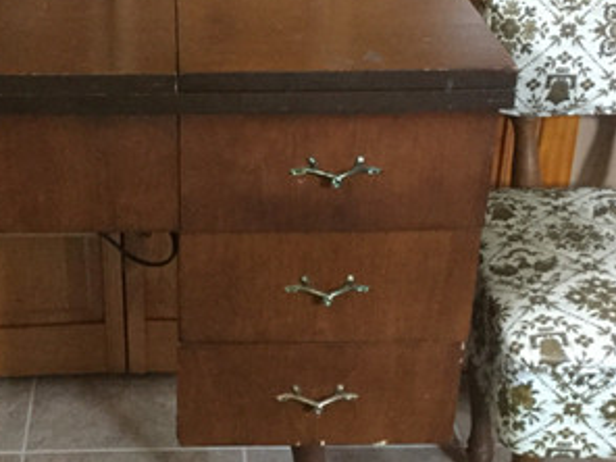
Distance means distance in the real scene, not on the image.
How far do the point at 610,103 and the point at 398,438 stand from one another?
1.87ft

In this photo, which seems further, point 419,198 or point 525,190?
point 525,190

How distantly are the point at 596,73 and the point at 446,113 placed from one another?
491mm

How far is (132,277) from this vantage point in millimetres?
1842

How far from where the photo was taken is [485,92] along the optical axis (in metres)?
1.16

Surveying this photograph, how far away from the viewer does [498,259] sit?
147 cm

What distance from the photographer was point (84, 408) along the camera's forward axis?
1.89m

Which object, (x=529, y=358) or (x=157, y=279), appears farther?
(x=157, y=279)

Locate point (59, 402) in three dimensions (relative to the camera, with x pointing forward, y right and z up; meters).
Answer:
(1.90, -0.41, -0.28)

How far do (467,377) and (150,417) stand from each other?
51 centimetres

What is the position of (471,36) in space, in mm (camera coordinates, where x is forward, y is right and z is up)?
(1243, 172, 206)

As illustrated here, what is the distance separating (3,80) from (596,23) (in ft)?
2.70

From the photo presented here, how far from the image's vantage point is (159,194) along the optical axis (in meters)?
1.20

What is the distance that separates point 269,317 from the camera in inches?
50.2

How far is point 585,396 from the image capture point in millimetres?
1368

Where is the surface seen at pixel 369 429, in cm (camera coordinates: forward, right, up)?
(136, 7, -23)

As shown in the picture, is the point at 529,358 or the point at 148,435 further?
the point at 148,435

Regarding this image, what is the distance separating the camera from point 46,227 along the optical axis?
121 centimetres

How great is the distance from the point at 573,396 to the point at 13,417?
0.93 meters

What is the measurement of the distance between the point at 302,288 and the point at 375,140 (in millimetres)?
183

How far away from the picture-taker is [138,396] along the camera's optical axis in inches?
75.7
